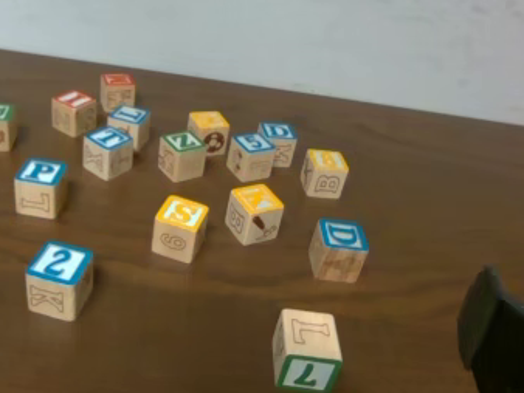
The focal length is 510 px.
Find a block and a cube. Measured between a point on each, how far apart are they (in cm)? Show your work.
Block: at (61, 266), depth ≈ 28.3 cm
Cube: at (306, 336), depth ≈ 26.7 cm
Difference across the image ≈ 13.9 cm
Depth difference = 28.3 − 26.7 = 1.6 cm
Total distance = √(difference across the image² + depth difference²) = √(13.9² + 1.6²) = 14.0 cm
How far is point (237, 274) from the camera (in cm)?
34.2
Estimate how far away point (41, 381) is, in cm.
25.7
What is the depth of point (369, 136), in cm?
55.2
